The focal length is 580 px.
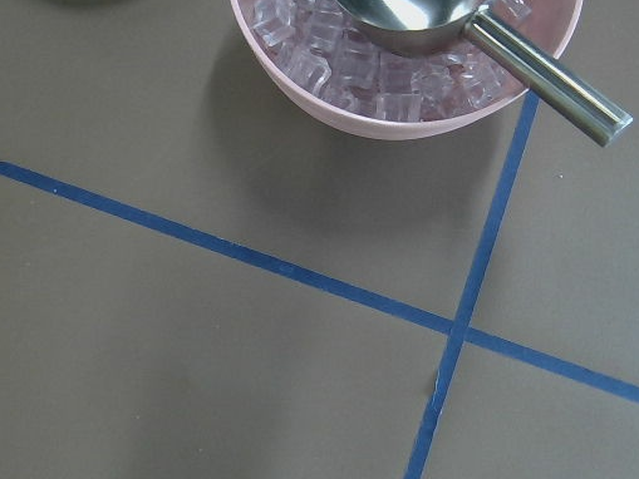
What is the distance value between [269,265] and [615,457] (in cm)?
25.6

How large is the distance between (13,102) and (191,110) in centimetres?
12.6

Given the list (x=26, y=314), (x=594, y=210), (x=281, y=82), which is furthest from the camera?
(x=594, y=210)

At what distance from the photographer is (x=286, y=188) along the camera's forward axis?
0.398 meters

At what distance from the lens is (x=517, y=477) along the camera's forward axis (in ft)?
1.228

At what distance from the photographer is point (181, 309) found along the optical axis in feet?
1.249

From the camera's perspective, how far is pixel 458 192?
40.3 cm

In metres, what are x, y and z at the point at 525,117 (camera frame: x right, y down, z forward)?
(0.144, -0.086, 0.415)

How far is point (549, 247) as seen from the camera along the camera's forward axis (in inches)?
15.74

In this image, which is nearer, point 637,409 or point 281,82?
point 281,82

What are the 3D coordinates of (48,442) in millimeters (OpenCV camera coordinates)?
(-174, 130, 363)

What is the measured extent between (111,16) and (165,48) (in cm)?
4.7

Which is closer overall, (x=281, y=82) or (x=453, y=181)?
(x=281, y=82)

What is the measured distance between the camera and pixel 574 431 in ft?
1.249

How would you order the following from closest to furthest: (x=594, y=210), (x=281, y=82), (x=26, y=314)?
1. (x=281, y=82)
2. (x=26, y=314)
3. (x=594, y=210)

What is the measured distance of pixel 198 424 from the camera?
36.9cm

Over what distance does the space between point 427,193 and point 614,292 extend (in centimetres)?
14.1

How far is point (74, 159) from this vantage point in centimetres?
39.4

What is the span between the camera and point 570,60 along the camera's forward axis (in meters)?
0.423

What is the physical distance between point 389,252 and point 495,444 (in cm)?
14.1

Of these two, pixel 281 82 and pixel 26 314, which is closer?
pixel 281 82

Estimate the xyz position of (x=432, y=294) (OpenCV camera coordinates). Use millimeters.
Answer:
(75, 37, 391)

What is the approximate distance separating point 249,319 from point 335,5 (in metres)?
0.208
